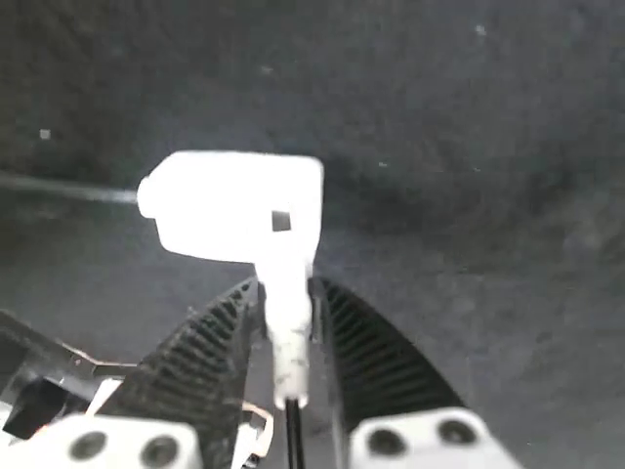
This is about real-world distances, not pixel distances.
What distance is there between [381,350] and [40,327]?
0.206 metres

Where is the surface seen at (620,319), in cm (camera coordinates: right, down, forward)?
(11.0, 3.2, 15.5)

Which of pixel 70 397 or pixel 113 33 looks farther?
pixel 70 397

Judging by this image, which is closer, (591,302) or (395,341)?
(395,341)

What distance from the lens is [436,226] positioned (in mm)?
141

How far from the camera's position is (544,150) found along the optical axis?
0.387 feet

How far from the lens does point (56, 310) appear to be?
8.54 inches

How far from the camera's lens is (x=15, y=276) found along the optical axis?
0.666 ft

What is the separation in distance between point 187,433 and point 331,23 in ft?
0.301

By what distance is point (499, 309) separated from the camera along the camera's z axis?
0.533 feet

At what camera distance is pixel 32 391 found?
271 mm

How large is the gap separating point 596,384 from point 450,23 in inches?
6.43

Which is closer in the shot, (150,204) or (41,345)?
(150,204)

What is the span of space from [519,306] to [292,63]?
11.6 cm

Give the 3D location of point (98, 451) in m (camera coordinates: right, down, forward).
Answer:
(-0.034, 0.036, 0.072)

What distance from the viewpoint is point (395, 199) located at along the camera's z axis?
13.7 cm

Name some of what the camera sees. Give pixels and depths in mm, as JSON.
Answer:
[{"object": "white rounded block", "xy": [234, 205], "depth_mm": 119}]

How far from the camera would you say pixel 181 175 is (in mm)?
120
